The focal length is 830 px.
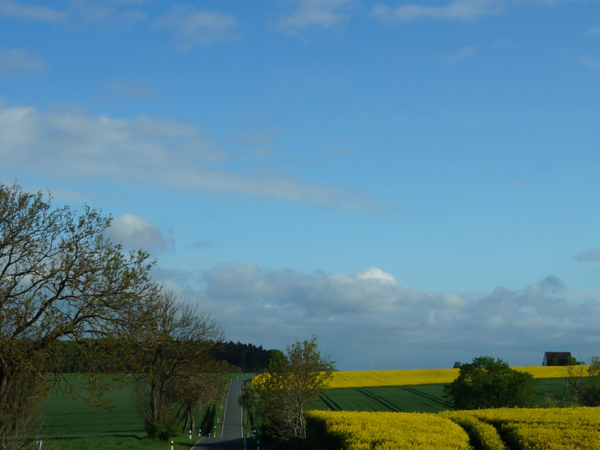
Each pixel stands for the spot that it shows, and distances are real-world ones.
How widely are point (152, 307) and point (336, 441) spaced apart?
1709cm

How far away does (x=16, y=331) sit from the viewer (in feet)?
86.3

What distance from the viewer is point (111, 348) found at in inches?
1078

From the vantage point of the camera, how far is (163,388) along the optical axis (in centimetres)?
6383

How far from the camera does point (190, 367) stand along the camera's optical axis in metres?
64.0

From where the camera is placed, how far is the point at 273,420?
61272 mm

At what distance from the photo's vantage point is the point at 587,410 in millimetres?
44761

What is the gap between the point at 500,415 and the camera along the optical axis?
152 feet

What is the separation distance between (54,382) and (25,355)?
2167mm

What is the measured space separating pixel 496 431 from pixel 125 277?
22.0 meters

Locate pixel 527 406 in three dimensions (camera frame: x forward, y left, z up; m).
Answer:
(74.53, -20.83, -16.68)

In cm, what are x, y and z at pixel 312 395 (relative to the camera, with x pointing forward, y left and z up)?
(5975, -92, -1248)

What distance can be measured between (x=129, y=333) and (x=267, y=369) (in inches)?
1495

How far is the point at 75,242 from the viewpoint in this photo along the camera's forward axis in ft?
89.4

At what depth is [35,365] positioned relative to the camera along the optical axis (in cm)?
2614

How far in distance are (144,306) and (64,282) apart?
2.85 m

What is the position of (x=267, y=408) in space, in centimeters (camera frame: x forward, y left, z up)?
(6256, 247, -1405)
